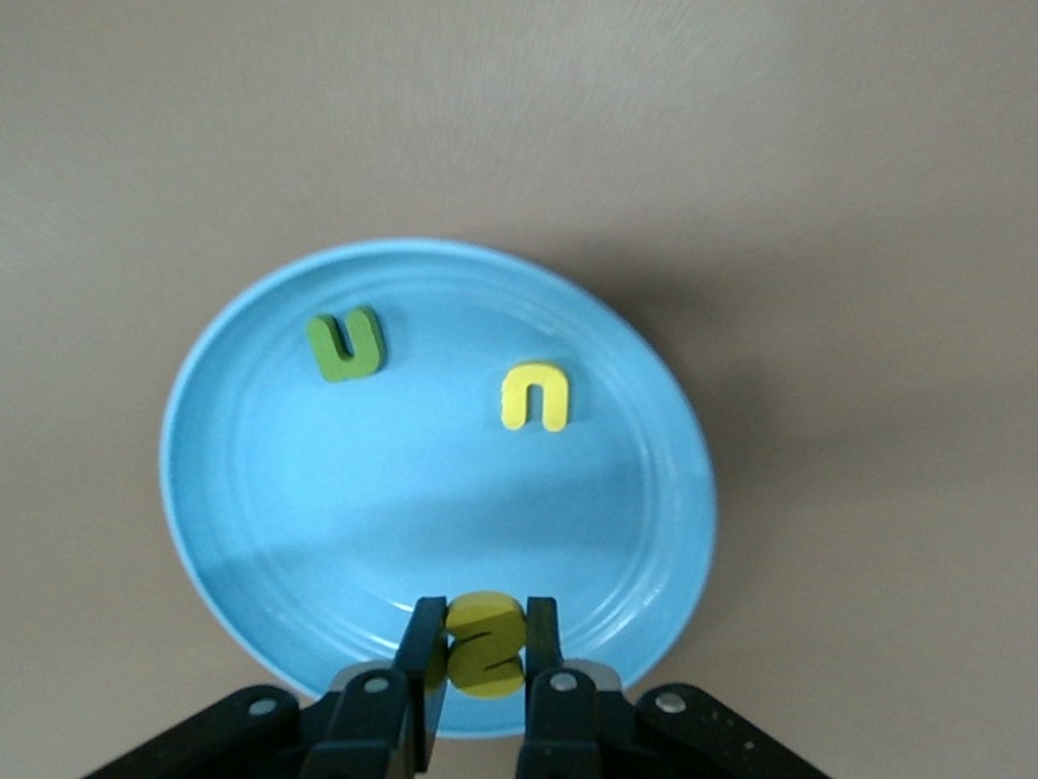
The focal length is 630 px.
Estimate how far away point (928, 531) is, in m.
0.23
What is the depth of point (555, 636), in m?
0.14
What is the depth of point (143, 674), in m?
0.29
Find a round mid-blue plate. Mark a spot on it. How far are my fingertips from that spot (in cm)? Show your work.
Where the fingertips would meet: at (484, 634), depth: about 16.4 cm
Round mid-blue plate: at (330, 503), depth: about 24.5 cm
Ahead = object depth - fingertip depth = 24.5 - 16.4 = 8.1 cm
Right of the fingertips: about -6.6 cm
Down from the fingertips: about -2.0 cm
Distance = sqrt(ahead^2 + right^2 + down^2) = sqrt(8.1^2 + (-6.6)^2 + (-2.0)^2) = 10.6 cm
